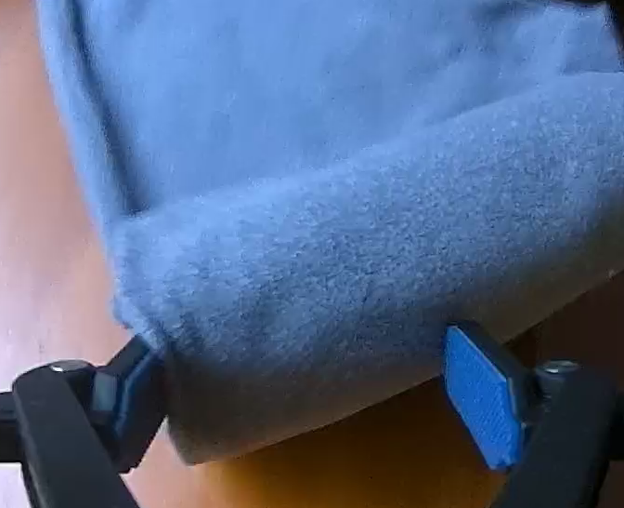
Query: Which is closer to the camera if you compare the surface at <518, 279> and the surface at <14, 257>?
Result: Pretty sure it's the surface at <518, 279>.
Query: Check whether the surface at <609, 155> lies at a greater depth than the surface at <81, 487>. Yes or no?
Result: Yes
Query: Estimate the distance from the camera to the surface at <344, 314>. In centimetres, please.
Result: That's 14.3 centimeters.
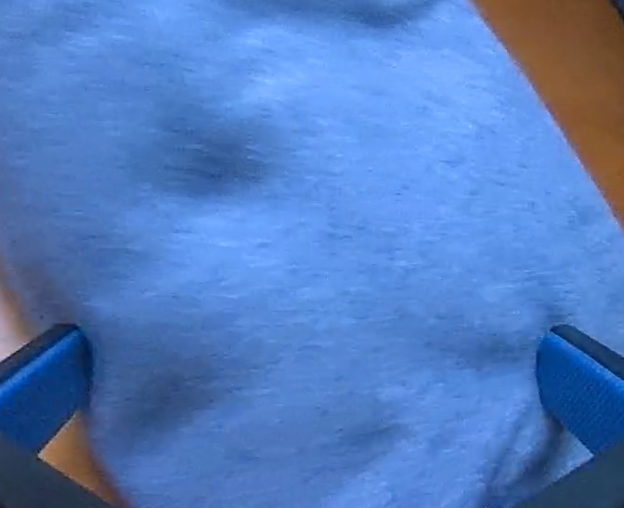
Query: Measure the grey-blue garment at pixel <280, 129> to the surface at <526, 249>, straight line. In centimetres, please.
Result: They're about 5.8 centimeters apart.
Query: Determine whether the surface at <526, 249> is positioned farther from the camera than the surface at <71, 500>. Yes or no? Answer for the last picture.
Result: Yes
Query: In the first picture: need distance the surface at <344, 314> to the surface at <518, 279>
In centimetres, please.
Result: They're about 4.6 centimeters apart.
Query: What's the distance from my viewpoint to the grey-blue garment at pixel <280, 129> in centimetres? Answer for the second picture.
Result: Close to 14.2 centimeters.
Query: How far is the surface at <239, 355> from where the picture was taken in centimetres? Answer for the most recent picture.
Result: Around 13.6 centimeters.
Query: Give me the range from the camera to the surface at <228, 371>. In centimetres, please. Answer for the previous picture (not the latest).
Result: That's 13.9 centimeters.
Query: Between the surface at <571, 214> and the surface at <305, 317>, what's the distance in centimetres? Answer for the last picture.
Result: Somewhere around 6.5 centimeters.
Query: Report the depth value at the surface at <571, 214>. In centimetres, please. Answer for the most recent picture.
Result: The depth is 15.1 centimeters.
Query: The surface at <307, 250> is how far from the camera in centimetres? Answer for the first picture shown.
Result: Around 14.4 centimeters.
